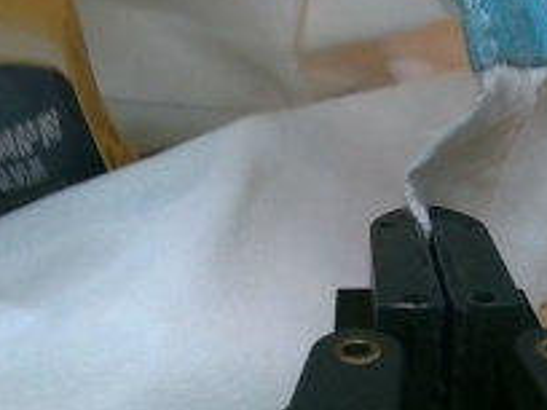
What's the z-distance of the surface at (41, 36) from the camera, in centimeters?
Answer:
Around 14.9 cm.
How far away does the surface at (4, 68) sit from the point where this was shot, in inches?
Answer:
Approximately 5.8 in.
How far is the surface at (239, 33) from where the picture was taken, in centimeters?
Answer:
I'd estimate 24.1 cm.
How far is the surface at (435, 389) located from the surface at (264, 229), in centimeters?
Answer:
I get 9.5 cm.
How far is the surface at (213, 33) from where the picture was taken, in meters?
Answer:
Looks like 0.247 m.
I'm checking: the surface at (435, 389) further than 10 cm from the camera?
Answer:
No.
